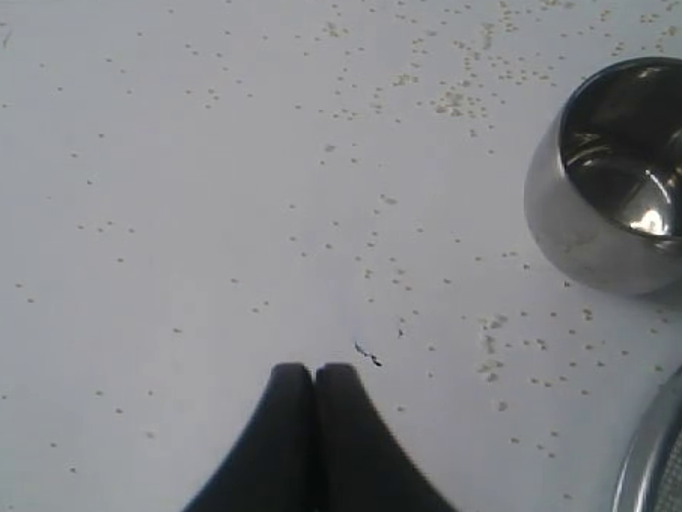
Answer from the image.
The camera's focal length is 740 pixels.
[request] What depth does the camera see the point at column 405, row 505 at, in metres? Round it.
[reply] about 0.08 metres
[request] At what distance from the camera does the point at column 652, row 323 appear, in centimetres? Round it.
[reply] about 31 centimetres
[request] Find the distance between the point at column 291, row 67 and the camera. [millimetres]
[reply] about 361 millimetres
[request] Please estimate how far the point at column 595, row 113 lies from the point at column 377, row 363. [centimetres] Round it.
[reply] about 13 centimetres
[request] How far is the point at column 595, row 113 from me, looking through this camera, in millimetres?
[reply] about 281 millimetres
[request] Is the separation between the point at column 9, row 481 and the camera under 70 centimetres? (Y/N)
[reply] Y
